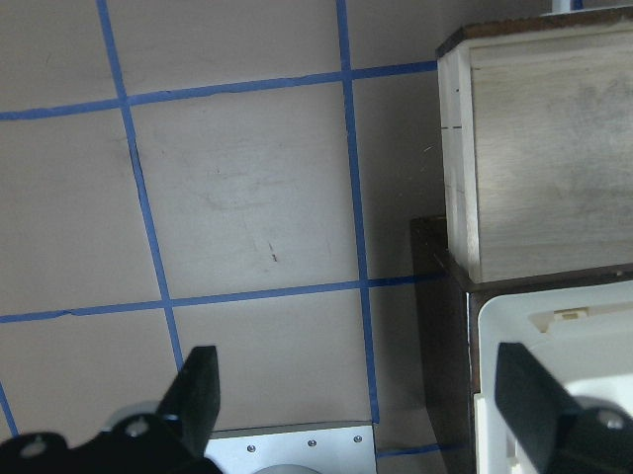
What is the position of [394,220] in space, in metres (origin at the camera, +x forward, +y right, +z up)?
(0.521, 0.085, 0.021)

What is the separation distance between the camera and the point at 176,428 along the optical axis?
0.103 metres

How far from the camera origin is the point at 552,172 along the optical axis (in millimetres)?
377

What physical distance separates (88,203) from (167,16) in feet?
0.724

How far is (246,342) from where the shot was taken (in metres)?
0.554

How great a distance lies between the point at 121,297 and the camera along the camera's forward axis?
54.1cm

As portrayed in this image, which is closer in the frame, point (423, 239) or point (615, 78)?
point (615, 78)

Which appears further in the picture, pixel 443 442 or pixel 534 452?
pixel 443 442

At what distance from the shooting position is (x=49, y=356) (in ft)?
1.830

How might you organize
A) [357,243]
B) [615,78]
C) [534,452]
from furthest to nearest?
[357,243], [615,78], [534,452]

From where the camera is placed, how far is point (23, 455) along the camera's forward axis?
0.087m

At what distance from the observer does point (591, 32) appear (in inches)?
12.33

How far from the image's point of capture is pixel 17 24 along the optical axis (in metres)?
0.472

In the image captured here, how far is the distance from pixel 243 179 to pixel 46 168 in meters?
0.218

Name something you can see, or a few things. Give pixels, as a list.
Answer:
- dark cabinet (435, 295)

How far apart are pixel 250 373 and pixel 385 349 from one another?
16.7 cm

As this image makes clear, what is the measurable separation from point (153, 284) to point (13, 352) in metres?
0.198

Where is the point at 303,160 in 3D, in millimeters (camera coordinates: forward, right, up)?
(504, -18, 86)
